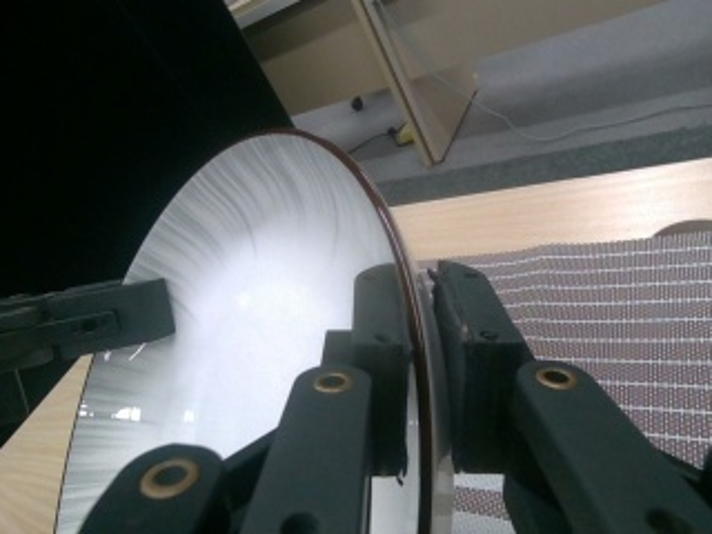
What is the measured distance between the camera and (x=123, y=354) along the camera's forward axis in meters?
0.205

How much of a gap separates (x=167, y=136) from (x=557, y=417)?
151.4 centimetres

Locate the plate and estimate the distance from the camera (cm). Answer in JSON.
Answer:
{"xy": [256, 301], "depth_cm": 19.1}

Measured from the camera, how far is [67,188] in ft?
4.005

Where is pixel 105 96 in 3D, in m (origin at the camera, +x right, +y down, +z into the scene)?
(-0.657, -0.448, 1.283)

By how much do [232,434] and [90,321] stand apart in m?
0.069

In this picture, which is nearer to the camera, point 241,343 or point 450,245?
point 241,343

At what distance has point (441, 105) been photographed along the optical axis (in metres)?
1.866

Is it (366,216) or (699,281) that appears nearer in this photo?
(366,216)

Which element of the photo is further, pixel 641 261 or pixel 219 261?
pixel 641 261

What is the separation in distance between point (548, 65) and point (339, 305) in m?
2.198

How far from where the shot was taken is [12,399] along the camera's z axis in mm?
197

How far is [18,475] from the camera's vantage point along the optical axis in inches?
16.44

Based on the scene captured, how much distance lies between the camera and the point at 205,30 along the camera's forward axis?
1.290 meters

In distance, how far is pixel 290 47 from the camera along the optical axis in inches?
65.58

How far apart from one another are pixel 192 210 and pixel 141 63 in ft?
4.539

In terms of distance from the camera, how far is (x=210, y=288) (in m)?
0.198

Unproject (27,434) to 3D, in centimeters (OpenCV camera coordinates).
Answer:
(-30.7, 15.7, 45.9)
